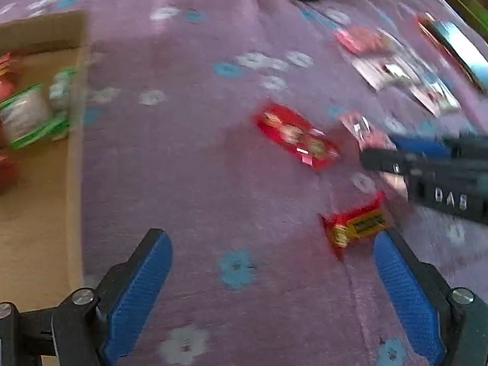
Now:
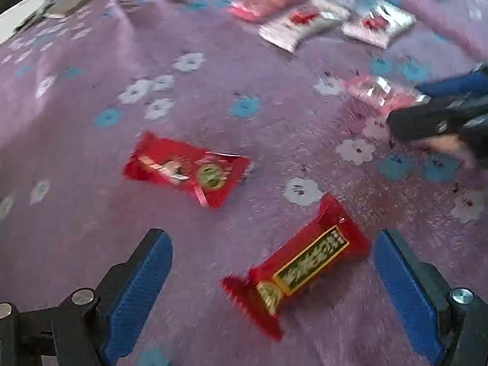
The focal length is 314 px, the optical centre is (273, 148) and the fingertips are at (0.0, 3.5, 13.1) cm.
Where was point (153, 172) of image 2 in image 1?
[272, 127]
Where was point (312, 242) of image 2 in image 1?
[369, 215]
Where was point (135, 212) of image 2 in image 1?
[247, 151]
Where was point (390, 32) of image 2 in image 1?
[442, 107]
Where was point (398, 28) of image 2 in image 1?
[448, 106]
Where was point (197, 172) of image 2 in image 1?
[309, 141]
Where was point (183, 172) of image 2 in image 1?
[295, 137]
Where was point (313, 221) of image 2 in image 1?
[369, 203]
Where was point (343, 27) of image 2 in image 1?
[412, 88]
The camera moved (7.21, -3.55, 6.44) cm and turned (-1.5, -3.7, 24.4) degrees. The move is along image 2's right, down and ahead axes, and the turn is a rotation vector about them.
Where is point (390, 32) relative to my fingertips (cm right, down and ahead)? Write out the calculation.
In image 1: (442, 107)
Lens distortion: too large to triangulate
Estimated depth ≈ 23.0 cm
Right of the camera ≈ 9.5 cm
Down from the camera ≈ -9.4 cm
Offset = (right, down, depth) − fingertips = (9.5, -9.4, 23.0) − (0.0, 3.5, 13.1) = (9.5, -12.9, 9.9) cm
Between the fingers? no
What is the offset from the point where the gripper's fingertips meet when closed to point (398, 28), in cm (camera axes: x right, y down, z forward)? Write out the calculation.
In image 1: (448, 106)
Lens distortion: too large to triangulate
Estimated depth ≈ 23.5 cm
Right of the camera ≈ 10.5 cm
Down from the camera ≈ -10.1 cm
Offset = (right, down, depth) − fingertips = (10.5, -10.1, 23.5) − (0.0, 3.5, 13.1) = (10.5, -13.6, 10.4) cm
Between the fingers? no
